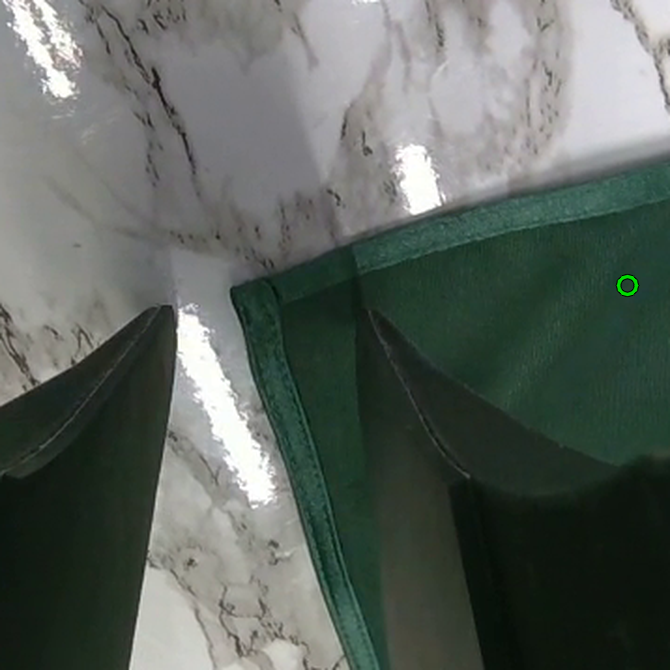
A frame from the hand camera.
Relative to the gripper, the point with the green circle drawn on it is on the right.
